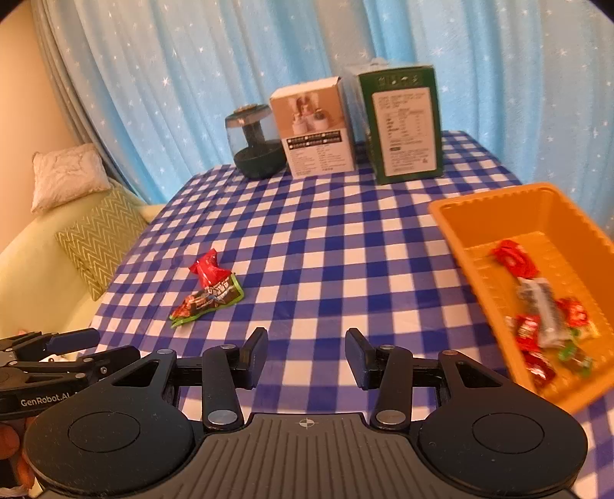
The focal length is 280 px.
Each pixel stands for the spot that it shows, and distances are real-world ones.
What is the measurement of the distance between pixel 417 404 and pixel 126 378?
0.725ft

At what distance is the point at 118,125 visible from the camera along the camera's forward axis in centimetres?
105.5

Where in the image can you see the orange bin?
[499, 214]

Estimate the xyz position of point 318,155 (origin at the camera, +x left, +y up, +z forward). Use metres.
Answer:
(-0.026, 0.220, 0.547)

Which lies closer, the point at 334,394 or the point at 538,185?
the point at 334,394

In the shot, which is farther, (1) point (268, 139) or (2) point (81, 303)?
(2) point (81, 303)

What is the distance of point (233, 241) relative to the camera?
1.536 feet

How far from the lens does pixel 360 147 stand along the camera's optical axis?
634mm

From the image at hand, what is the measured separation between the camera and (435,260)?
33.5 cm

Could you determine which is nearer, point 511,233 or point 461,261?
point 461,261

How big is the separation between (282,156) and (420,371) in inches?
24.26

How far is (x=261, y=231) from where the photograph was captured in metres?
0.470

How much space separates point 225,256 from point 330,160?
28.4 centimetres

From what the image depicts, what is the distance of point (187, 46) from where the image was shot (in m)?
0.692

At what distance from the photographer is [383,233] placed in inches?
15.45

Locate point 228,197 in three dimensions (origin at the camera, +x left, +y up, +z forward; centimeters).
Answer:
(17.3, 15.3, 61.4)

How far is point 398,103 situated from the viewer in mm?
383

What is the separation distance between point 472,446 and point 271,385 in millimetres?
254
